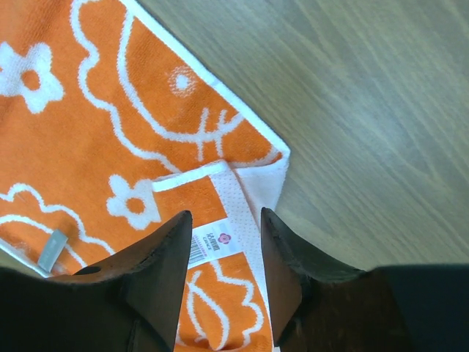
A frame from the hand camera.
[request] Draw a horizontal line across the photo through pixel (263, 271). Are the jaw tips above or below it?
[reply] Above
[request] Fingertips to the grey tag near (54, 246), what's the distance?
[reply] 17.2 centimeters
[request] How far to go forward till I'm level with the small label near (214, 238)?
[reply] 1.9 centimeters
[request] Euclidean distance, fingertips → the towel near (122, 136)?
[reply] 10.4 centimeters
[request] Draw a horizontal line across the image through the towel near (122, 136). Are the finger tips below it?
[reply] Yes
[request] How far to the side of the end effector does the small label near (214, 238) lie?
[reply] Left: 1.0 centimeters
